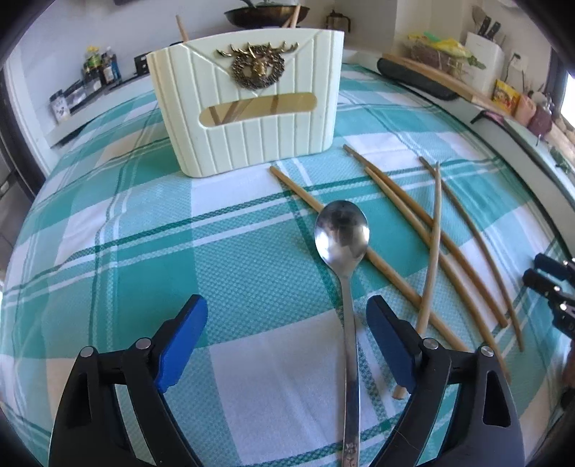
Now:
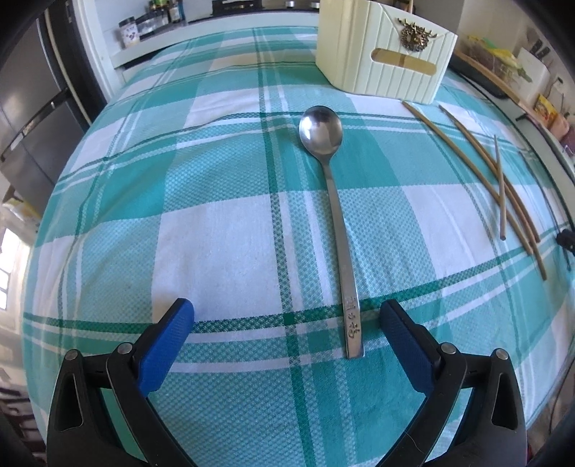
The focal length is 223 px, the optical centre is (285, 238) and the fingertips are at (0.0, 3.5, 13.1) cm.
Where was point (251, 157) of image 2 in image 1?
[81, 313]
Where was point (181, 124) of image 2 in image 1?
[54, 257]
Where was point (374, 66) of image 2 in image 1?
[211, 134]
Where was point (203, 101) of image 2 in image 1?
[73, 223]
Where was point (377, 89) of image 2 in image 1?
[232, 161]
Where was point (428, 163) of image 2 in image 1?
[274, 286]
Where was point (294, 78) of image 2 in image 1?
[148, 171]
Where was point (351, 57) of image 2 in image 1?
[177, 131]
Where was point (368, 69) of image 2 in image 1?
[204, 140]
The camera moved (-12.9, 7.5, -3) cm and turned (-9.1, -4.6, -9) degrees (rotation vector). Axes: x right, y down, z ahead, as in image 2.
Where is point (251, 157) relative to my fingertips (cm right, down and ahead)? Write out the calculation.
In image 1: (81, 313)
Lens distortion: too large to triangulate
Depth by eye ≈ 15.9 cm
Right of the camera ≈ -2.6 cm
Down from the camera ≈ -6.1 cm
Offset = (right, down, depth) − fingertips = (-2.6, -6.1, 15.9) − (0.0, 3.5, 13.1) = (-2.6, -9.6, 2.8) cm
Is that point where the fingertips would close? no
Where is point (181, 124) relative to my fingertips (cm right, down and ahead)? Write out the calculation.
In image 1: (54, 257)
Lens distortion: too large to triangulate
Depth by eye ≈ 18.4 cm
Right of the camera ≈ -10.4 cm
Down from the camera ≈ -11.4 cm
Offset = (right, down, depth) − fingertips = (-10.4, -11.4, 18.4) − (0.0, 3.5, 13.1) = (-10.4, -14.9, 5.3) cm
Is that point where the fingertips would close? no
